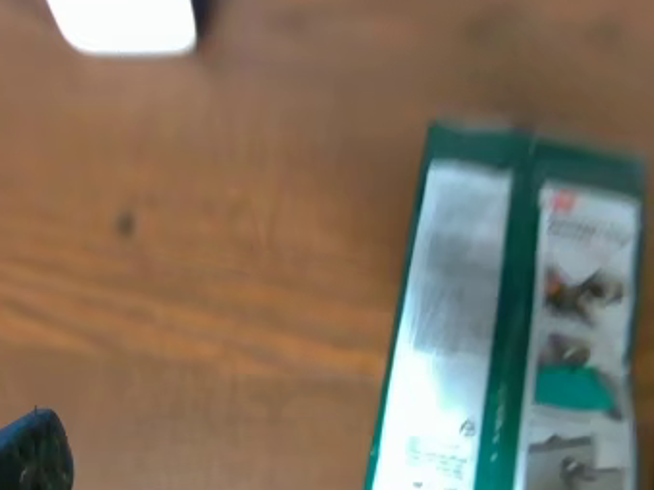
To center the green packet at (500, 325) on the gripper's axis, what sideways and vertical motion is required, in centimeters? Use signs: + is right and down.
(7.0, 11.8)

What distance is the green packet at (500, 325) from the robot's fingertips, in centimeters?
25.4

